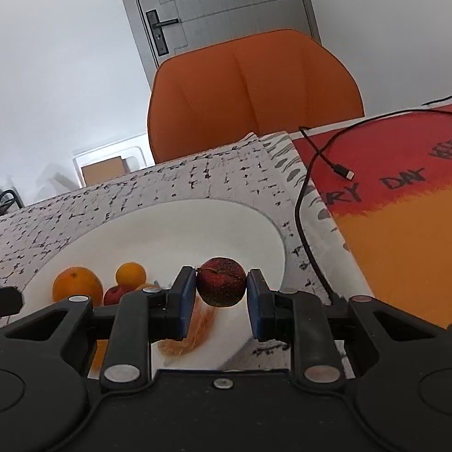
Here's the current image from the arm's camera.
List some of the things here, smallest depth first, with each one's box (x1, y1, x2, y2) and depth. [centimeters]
- orange fruit: [52, 267, 103, 307], 22.8 cm
- orange fruit: [115, 262, 147, 289], 24.6 cm
- white round plate: [14, 199, 285, 374], 28.6 cm
- orange chair: [148, 30, 364, 162], 73.6 cm
- brown cardboard box: [81, 157, 128, 186], 173.8 cm

